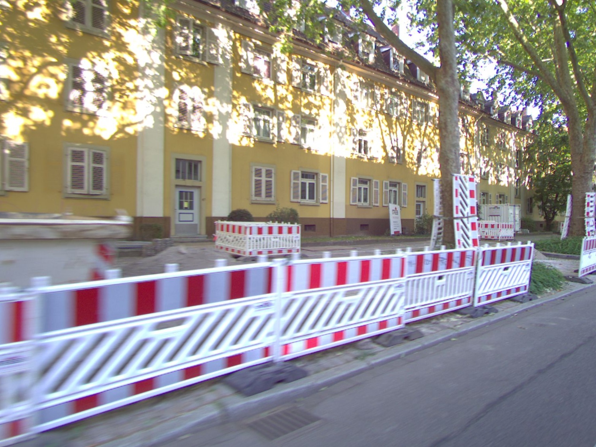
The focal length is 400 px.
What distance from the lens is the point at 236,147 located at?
1880cm

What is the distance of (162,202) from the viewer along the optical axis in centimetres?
1657

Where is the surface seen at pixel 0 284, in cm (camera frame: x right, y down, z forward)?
(-228, 45, 315)

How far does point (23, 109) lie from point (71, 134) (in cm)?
155

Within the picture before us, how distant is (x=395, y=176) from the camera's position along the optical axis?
26256 millimetres

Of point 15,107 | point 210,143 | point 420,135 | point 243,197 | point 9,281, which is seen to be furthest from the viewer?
point 420,135

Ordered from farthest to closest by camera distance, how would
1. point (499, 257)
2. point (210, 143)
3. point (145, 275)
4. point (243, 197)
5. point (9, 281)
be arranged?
point (243, 197), point (210, 143), point (499, 257), point (145, 275), point (9, 281)

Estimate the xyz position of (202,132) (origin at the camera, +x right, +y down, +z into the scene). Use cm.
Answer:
(-417, -385, 1759)

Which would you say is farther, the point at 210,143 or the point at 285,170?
the point at 285,170

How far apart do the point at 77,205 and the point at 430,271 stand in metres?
13.5

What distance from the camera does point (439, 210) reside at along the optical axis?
10045mm

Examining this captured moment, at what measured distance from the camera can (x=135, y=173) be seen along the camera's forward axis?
16.0 m

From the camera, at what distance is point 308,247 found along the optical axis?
16179 mm

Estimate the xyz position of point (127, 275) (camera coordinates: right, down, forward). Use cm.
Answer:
(-208, 61, 494)

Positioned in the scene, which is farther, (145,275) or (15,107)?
(15,107)

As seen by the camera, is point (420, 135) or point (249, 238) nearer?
point (249, 238)

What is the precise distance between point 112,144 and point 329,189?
1143 cm

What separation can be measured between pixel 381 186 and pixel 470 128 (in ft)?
41.5

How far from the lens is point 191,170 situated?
17.5 metres

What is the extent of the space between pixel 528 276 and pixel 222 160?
1363 cm

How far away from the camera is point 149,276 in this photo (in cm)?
488

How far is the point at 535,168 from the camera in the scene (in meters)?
42.0

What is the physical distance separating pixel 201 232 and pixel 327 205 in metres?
7.71
